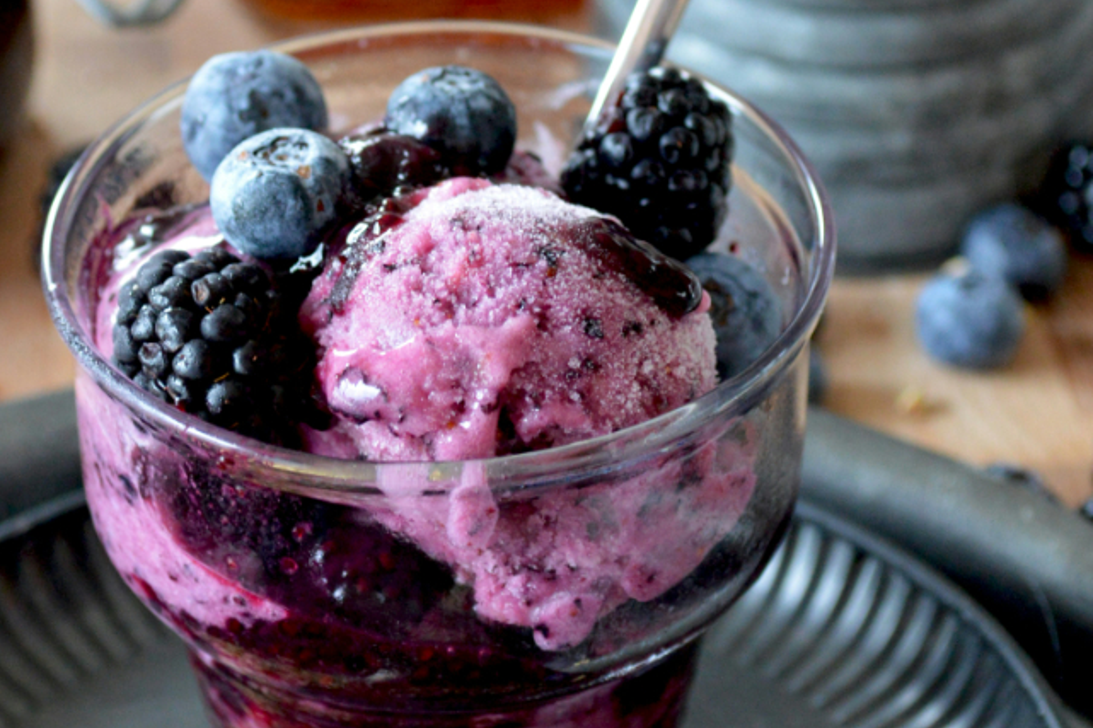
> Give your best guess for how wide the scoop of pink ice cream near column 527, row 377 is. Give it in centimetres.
Something like 5.0 centimetres.
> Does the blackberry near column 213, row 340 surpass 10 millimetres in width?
Yep.
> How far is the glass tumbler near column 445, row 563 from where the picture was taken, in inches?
That's 12.1 inches.
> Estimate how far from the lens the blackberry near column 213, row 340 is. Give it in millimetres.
That's 313 millimetres.
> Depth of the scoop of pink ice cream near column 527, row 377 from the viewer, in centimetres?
About 31.4 centimetres from the camera.
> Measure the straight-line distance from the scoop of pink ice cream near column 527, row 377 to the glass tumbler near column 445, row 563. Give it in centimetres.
roughly 2.2 centimetres
